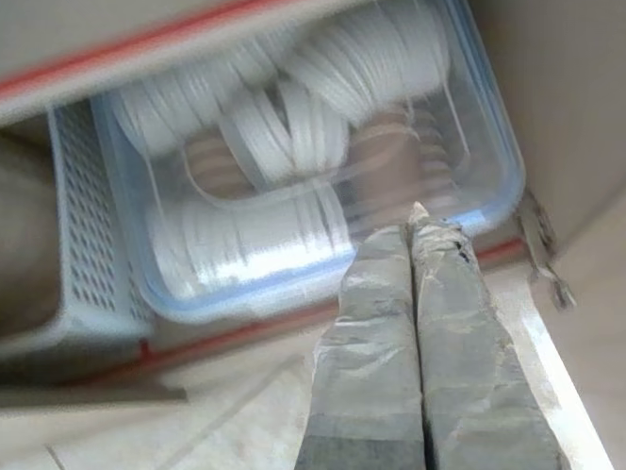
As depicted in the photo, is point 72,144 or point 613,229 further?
point 72,144

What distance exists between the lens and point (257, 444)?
2.387 feet

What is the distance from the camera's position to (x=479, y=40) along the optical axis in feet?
1.551

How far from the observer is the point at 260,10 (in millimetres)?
283

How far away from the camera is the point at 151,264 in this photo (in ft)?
1.578

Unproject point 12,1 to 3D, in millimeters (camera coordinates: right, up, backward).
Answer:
(-143, 111, -309)

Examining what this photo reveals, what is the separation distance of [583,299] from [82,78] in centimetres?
39.9

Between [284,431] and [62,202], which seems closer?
[62,202]

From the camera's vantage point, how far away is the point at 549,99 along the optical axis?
410 millimetres

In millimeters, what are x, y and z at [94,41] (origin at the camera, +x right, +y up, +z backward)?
(-100, 89, -294)

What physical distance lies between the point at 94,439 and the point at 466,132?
59.3 cm

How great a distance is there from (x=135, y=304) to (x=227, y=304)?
225 millimetres

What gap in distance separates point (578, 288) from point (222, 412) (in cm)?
45.6

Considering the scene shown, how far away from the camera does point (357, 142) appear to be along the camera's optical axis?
1.735 ft

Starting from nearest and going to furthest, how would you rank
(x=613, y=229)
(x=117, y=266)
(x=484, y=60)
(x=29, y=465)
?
(x=613, y=229) < (x=484, y=60) < (x=117, y=266) < (x=29, y=465)

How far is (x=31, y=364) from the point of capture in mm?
549

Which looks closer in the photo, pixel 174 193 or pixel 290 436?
pixel 174 193

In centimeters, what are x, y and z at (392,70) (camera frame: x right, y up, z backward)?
(6.8, 13.6, -51.0)

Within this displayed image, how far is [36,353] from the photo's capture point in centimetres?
52.4

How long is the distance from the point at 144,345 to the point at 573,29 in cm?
54.2

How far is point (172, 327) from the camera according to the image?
69.0cm

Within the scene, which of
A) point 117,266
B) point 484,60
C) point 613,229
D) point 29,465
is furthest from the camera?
point 29,465

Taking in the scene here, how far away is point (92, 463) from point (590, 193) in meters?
0.666
